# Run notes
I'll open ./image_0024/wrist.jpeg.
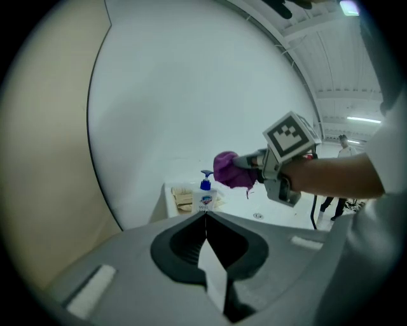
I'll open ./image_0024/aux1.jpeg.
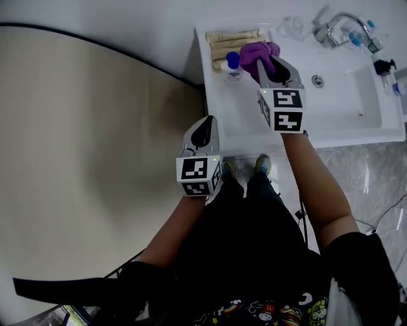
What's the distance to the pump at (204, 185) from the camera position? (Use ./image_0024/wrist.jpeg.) It's about 27.1cm away.
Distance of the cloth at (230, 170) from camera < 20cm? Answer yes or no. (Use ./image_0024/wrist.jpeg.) No.
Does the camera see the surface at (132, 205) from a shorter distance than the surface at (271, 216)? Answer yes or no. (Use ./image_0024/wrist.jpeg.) Yes.
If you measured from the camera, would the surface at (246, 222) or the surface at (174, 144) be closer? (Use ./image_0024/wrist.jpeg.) Looks like the surface at (246, 222).
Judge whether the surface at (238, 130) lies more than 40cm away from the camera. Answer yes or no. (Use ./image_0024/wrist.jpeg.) Yes.
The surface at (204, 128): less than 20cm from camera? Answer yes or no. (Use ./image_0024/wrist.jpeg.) No.
